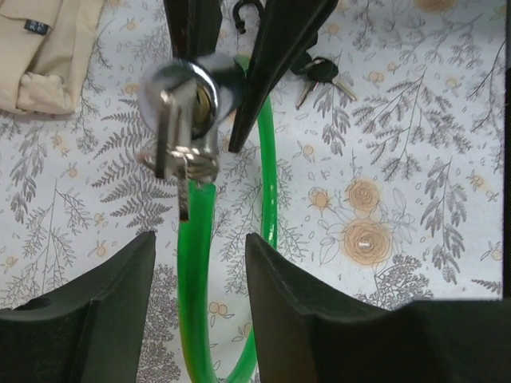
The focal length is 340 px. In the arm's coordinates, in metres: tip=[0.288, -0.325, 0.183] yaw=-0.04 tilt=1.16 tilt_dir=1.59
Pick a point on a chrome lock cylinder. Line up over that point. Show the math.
Chrome lock cylinder: pixel (190, 93)
Going straight down, the gripper lands at: (200, 238)
Offset right in the image ≈ 0.009 m (as if seen from straight overhead; perspective puts the point's pixel left of the landing spot)
Offset up in the image ≈ 0.021 m
Image right, in the arm's axes = (cos(yaw), sin(yaw)) = (cos(-0.04), sin(-0.04)) = (0.999, -0.040)
Image up, in the arm's axes = (-sin(yaw), cos(yaw)) = (0.040, 0.999)
Move = offset right × image right + offset up × image up = 0.009 × (0.999, -0.040) + 0.021 × (0.040, 0.999) = (0.010, 0.021) m
Target = tip + move = (0.288, -0.325) + (0.010, 0.021) = (0.298, -0.304) m
Distance to move = √(0.010² + 0.021²) = 0.023 m
Already lined up (within 0.02 m)? 0.023 ≥ 0.02, so no
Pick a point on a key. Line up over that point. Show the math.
Key: pixel (322, 73)
Going straight down, the gripper lands at: (200, 238)
Offset right in the image ≈ 0.095 m
Offset up in the image ≈ 0.179 m
Image right, in the arm's axes = (cos(yaw), sin(yaw)) = (cos(-0.04), sin(-0.04)) = (0.999, -0.040)
Image up, in the arm's axes = (-sin(yaw), cos(yaw)) = (0.040, 0.999)
Move = offset right × image right + offset up × image up = 0.095 × (0.999, -0.040) + 0.179 × (0.040, 0.999) = (0.102, 0.175) m
Target = tip + move = (0.288, -0.325) + (0.102, 0.175) = (0.390, -0.150) m
Distance to move = √(0.102² + 0.175²) = 0.203 m
Already lined up (within 0.02 m)? 0.203 ≥ 0.02, so no
